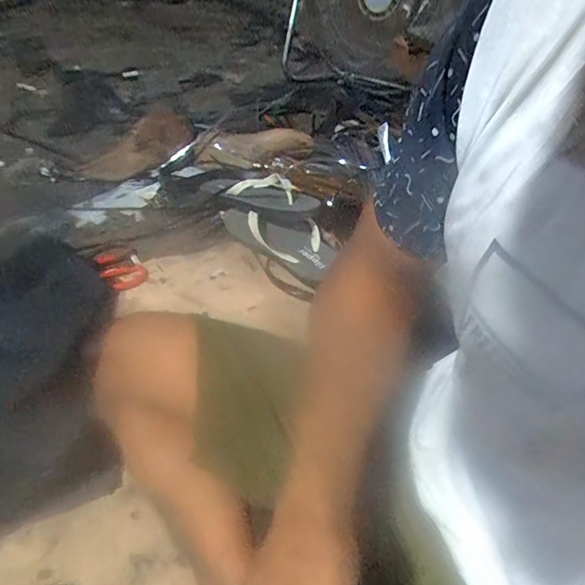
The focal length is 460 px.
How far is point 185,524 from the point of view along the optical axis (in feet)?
1.389

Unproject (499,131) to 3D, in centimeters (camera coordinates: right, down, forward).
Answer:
(10.2, -8.0, 22.5)

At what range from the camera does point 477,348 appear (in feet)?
0.827

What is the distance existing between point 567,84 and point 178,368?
37.1 cm

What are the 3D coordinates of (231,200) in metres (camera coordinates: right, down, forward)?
(-0.109, -0.165, 0.821)

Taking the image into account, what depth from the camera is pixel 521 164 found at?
217mm

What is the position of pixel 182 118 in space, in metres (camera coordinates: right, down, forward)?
(-0.235, -0.372, 0.973)

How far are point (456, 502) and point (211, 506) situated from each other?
215mm

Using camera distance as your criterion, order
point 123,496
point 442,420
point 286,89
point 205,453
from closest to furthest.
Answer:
point 442,420
point 205,453
point 123,496
point 286,89

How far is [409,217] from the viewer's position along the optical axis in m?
0.314

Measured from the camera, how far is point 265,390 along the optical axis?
0.444m

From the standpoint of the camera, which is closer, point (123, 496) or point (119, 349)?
point (119, 349)

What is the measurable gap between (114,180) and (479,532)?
2.609 ft

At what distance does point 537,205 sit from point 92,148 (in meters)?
0.870

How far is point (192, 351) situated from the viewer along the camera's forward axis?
1.484 ft

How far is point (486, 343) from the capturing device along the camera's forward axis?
0.244 metres

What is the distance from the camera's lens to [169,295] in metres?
0.696

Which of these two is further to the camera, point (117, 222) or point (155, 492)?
point (117, 222)

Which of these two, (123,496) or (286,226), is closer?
(123,496)

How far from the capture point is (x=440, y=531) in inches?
13.86

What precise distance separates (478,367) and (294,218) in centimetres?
54.3

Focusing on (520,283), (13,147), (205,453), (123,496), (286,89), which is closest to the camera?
(520,283)

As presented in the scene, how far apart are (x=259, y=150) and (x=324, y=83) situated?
0.430 meters
